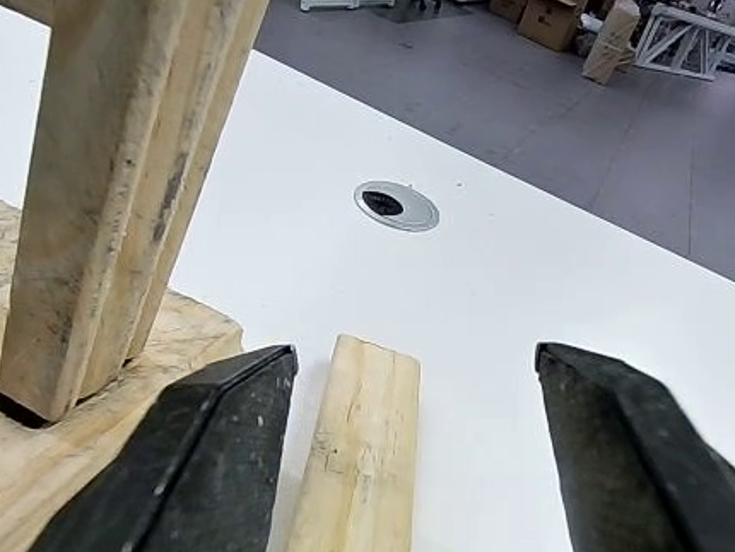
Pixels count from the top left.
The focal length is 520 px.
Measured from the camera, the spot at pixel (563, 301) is 30cm away.
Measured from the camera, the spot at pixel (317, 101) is 45cm away.
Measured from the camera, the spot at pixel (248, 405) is 8cm away.
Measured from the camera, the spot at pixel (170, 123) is 11cm away.
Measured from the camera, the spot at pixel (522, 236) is 36cm away.
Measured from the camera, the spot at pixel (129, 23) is 9cm away.
